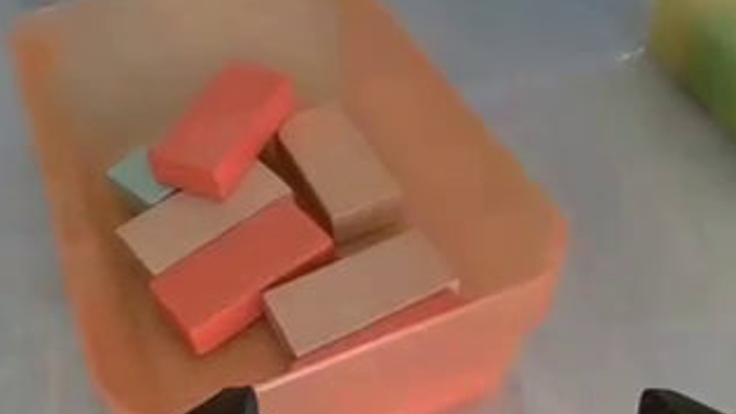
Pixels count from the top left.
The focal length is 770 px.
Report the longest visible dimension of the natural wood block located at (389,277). Roughly 6.2 centimetres
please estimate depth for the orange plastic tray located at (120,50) Roughly 28.6 centimetres
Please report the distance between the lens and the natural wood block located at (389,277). Roughly 25.7 centimetres
